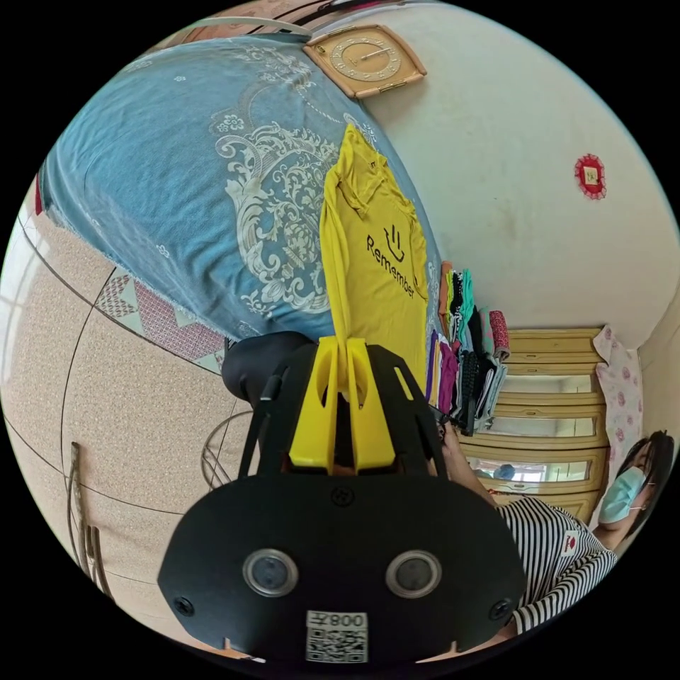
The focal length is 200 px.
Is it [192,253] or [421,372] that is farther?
[421,372]

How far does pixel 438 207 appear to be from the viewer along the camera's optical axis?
1049mm

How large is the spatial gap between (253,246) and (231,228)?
4.3 cm

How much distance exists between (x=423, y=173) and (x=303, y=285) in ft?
3.936

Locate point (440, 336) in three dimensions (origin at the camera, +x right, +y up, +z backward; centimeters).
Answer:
(57.5, 4.9, -109.3)

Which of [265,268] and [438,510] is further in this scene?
[265,268]

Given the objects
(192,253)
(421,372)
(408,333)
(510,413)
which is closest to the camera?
(192,253)

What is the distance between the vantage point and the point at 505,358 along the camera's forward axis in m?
1.449

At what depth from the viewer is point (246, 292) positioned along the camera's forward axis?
11.42 inches

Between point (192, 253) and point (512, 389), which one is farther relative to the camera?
point (512, 389)

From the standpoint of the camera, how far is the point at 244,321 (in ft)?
1.313

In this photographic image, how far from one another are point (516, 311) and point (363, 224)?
6.753 feet

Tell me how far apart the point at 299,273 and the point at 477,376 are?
1481 millimetres

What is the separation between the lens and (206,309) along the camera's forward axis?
348mm

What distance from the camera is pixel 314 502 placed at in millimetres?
45

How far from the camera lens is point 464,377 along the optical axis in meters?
1.314

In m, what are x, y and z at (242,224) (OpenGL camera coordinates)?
(-0.145, 0.172, -0.235)

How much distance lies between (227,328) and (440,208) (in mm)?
1403

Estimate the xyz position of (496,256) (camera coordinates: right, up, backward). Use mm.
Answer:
(1195, 684, -1176)

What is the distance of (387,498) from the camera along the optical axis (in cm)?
4.6

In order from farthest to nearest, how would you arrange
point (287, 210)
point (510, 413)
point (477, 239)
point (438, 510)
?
1. point (510, 413)
2. point (477, 239)
3. point (287, 210)
4. point (438, 510)

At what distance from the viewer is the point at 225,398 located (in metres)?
0.796

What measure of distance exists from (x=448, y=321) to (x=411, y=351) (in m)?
0.639
